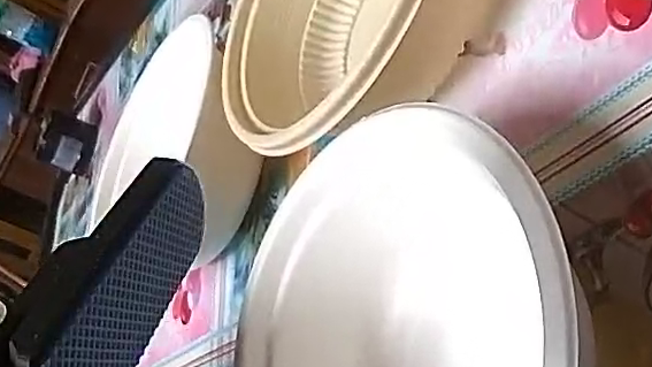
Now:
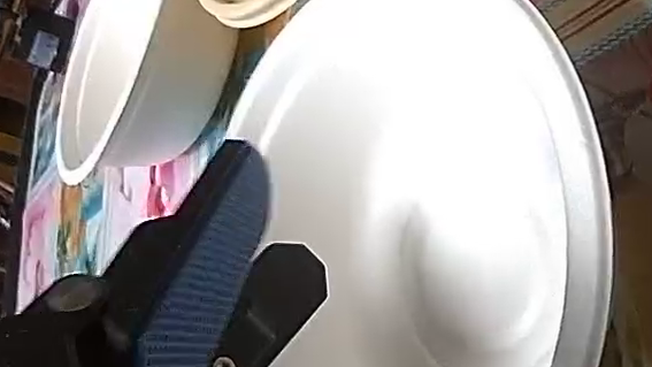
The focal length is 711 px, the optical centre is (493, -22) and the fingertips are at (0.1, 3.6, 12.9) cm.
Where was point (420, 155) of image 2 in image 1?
[427, 273]
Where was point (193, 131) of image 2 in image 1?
[219, 244]
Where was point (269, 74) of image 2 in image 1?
[295, 204]
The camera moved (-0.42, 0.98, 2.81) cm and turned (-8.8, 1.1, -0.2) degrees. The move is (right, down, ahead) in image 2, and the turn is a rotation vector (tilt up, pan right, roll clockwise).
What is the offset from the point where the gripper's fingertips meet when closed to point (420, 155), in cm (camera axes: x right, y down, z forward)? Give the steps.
In image 1: (427, 273)
Lens distortion: too large to triangulate
Depth ≈ 17.8 cm
Right of the camera ≈ -1.9 cm
Down from the camera ≈ 4.6 cm
Offset = (right, down, depth) − fingertips = (-1.9, 4.6, 17.8) − (0.1, 3.6, 12.9) = (-2.0, 1.0, 4.9) cm
Is that point where the fingertips would close? no
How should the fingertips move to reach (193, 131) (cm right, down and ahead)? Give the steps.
In image 1: (219, 244)
Lens distortion: too large to triangulate
Depth ≈ 27.7 cm
Right of the camera ≈ -12.7 cm
Down from the camera ≈ 6.5 cm
Offset = (right, down, depth) − fingertips = (-12.7, 6.5, 27.7) − (0.1, 3.6, 12.9) = (-12.8, 2.9, 14.8) cm
Is that point where the fingertips would close? no
